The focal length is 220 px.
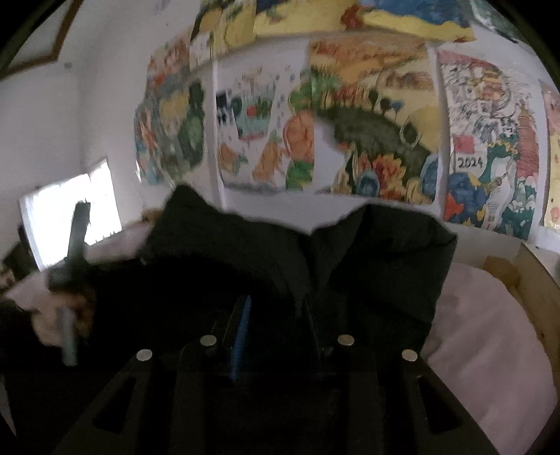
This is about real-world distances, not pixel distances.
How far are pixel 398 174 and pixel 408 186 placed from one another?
3.1 centimetres

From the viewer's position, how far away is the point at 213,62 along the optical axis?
0.423 metres

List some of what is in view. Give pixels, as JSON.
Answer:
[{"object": "pale pink bedsheet", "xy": [490, 336]}]

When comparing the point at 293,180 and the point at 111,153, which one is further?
the point at 111,153

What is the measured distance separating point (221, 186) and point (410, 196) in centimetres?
47.2

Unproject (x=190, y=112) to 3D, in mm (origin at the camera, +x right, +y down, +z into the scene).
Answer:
(-259, -388, 528)

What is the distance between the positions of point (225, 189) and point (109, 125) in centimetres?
103.6

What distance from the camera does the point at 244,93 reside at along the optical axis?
0.433 meters

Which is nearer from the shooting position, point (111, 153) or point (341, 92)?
point (341, 92)

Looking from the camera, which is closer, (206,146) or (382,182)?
(382,182)

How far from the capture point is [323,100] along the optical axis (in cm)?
36.3

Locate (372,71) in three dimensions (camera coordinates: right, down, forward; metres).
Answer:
(0.186, -0.331, 0.290)

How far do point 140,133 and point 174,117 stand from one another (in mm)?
274

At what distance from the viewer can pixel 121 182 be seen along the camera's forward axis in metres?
0.925

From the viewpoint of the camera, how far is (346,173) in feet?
1.340

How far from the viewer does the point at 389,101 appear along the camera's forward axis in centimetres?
30.2

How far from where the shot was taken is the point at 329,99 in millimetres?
357

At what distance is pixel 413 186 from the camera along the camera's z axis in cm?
34.7
